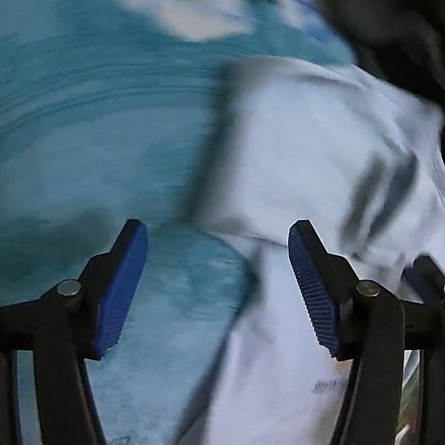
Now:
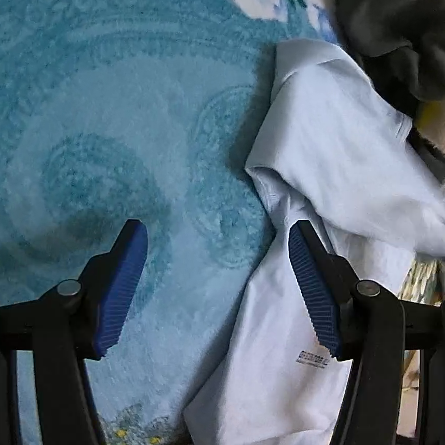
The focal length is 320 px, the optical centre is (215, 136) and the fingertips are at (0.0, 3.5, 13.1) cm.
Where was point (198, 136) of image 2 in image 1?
[143, 198]
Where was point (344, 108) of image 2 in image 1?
[332, 123]
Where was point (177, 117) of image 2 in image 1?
[112, 184]
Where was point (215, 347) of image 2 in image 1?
[200, 390]
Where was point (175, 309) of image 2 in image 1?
[147, 360]
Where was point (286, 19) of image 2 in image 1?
[252, 28]
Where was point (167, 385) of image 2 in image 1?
[154, 422]
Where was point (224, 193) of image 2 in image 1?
[186, 249]
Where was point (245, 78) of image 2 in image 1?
[196, 118]
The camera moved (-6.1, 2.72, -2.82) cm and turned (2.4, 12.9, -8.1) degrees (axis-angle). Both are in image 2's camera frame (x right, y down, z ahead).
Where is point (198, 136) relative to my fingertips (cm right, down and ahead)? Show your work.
In image 1: (143, 198)
Lens distortion: small
Without the rotation = (143, 198) rotated by (-2.4, -12.9, 8.1) degrees = (51, 201)
Shift in x = 51 − 198 = -147 px
Pixels from centre = 51 − 215 = -164 px
Depth = (focal length × move right − pixels from centre × move ahead) ÷ shift = (320 × (-6.1) − (-164) × (-2.82)) ÷ (-147) = (-1952 − 462.48) ÷ (-147) = -2414.48 ÷ (-147) = 16.4 cm
Right of the camera = (x − centre x) × depth ÷ focal length = (198 − 215) × 16.4 ÷ 320 = -0.9 cm
Down from the camera = (y − centre y) × depth ÷ focal length = (136 − 136) × 16.4 ÷ 320 = 0.0 cm
From the fingertips = (right, down, depth) − fingertips = (-0.9, 0.0, 16.4) − (0.0, 3.5, 13.1) = (-0.9, -3.5, 3.3) cm
Is that point where the fingertips would close? no
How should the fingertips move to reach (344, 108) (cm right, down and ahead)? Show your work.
In image 1: (332, 123)
Lens distortion: small
Without the rotation = (332, 123) rotated by (-2.4, -12.9, 8.1) degrees = (255, 148)
Shift in x = 255 − 344 = -89 px
Pixels from centre = 255 − 215 = 40 px
Depth = (focal length × move right − pixels from centre × move ahead) ÷ shift = (320 × (-6.1) − 40 × (-2.82)) ÷ (-89) = (-1952 − (-112.8)) ÷ (-89) = -1839.2 ÷ (-89) = 20.7 cm
Right of the camera ≈ 8.9 cm
Down from the camera ≈ -2.0 cm
From the fingertips = (right, down, depth) − fingertips = (8.9, -2.0, 20.7) − (0.0, 3.5, 13.1) = (8.9, -5.5, 7.6) cm
Is that point where the fingertips would close? no
